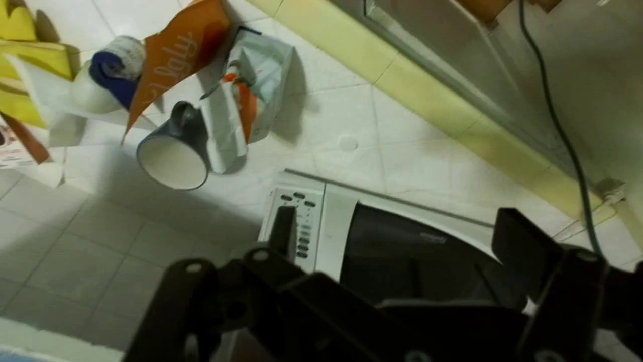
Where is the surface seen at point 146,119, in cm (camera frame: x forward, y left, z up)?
(57.6, 27.8, 9.8)

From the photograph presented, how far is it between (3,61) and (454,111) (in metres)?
0.607

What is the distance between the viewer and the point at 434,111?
534 mm

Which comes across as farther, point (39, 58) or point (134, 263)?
point (134, 263)

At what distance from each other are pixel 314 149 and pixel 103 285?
429 millimetres

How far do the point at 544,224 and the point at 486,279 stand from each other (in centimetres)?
17.8

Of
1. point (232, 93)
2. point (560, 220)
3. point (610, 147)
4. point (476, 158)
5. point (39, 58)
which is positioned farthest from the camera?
point (610, 147)

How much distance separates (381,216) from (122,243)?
484 mm

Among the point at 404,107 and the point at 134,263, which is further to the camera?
the point at 134,263

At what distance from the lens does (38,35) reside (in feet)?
1.592

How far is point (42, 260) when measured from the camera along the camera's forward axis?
605 mm

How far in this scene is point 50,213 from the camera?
656 mm

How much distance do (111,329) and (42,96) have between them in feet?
1.205

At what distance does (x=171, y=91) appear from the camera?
534mm

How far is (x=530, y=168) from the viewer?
59.4 cm

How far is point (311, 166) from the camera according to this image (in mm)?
620

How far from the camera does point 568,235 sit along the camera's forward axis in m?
0.705

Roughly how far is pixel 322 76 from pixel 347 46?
0.053 meters

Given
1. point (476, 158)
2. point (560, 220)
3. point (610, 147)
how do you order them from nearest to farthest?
point (476, 158) → point (560, 220) → point (610, 147)

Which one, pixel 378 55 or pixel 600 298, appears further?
pixel 378 55

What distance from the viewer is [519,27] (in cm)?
124.2

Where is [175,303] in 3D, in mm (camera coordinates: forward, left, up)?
(93, 38, -31)

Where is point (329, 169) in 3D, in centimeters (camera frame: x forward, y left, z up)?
(62.1, -0.8, 2.2)
